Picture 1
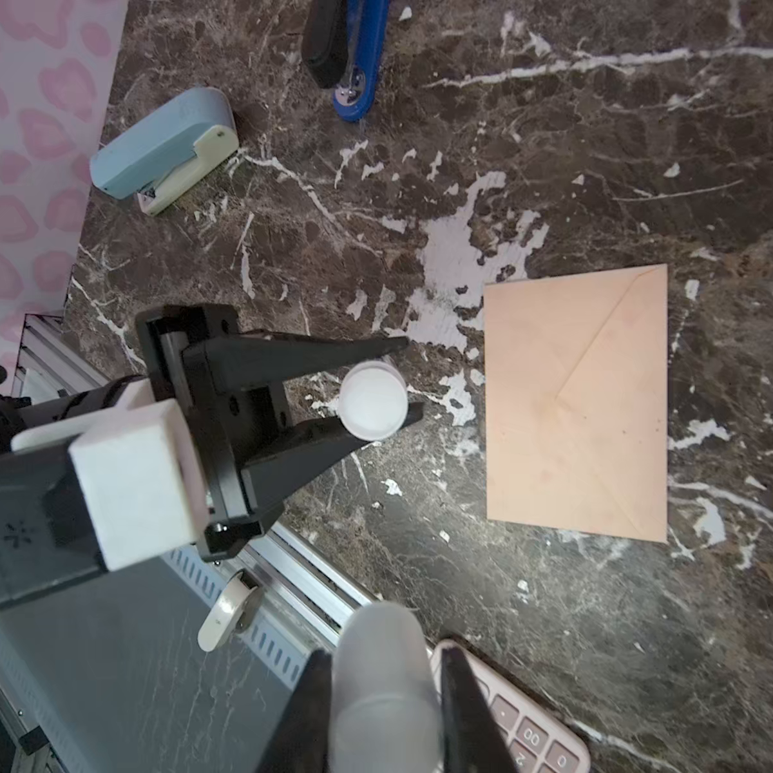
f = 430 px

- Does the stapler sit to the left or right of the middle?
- Left
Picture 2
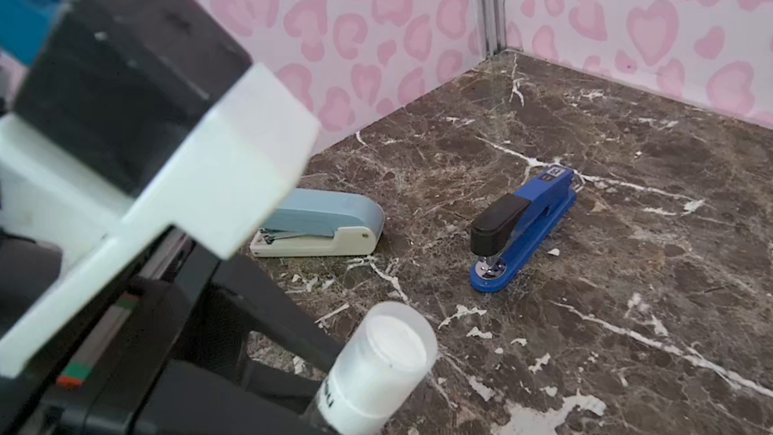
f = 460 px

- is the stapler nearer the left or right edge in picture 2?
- Right
